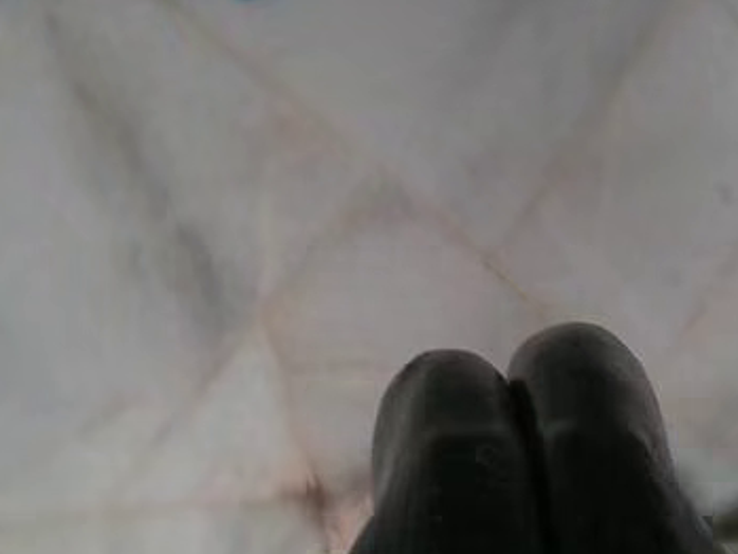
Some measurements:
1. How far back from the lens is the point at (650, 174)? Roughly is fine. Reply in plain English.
The point at (650, 174) has a depth from the camera of 62 cm.
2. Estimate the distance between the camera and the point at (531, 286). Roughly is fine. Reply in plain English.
Along the camera's viewing axis, the point at (531, 286) is 62 cm out.
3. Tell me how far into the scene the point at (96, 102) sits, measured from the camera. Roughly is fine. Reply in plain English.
The depth of the point at (96, 102) is 70 cm.
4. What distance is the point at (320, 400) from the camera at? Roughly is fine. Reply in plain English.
The scene depth at the point at (320, 400) is 65 cm.
